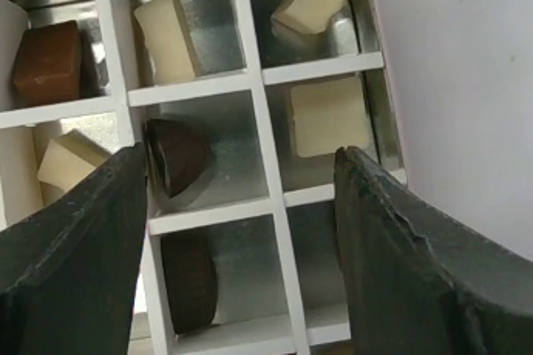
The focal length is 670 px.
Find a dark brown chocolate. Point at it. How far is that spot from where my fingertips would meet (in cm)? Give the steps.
Where the fingertips would meet: at (238, 159), depth ≈ 15.0 cm
Dark brown chocolate: at (45, 70), depth ≈ 23.7 cm
Ahead = object depth - fingertip depth = 23.7 - 15.0 = 8.7 cm
Right of the fingertips ≈ -6.9 cm
Down from the fingertips ≈ -2.2 cm
Distance = √(ahead² + right² + down²) = √(8.7² + (-6.9)² + (-2.2)²) = 11.3 cm
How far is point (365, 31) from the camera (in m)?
0.246
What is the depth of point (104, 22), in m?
0.223
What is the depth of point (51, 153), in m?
0.247
